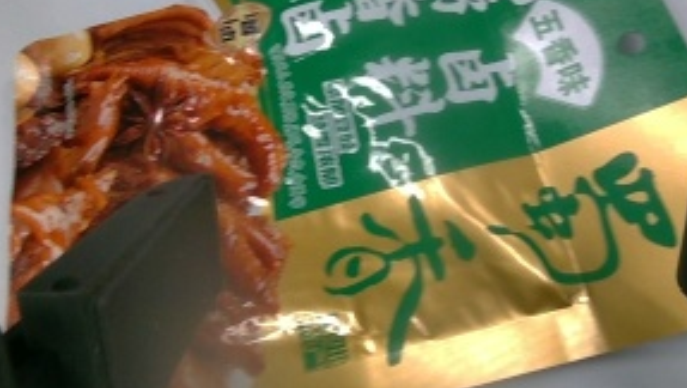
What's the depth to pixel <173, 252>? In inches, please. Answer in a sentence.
I'd say 3.3 in.
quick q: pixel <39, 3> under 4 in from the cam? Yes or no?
no
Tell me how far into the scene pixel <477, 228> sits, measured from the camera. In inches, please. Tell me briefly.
Approximately 5.8 in.
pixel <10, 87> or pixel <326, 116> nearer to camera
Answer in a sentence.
The closer one is pixel <326, 116>.
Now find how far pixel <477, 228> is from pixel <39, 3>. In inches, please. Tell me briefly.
Just about 8.5 in.
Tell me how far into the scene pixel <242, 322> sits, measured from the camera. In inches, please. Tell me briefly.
Somewhere near 6.2 in.
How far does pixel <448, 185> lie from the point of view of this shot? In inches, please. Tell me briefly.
6.0 in, roughly.
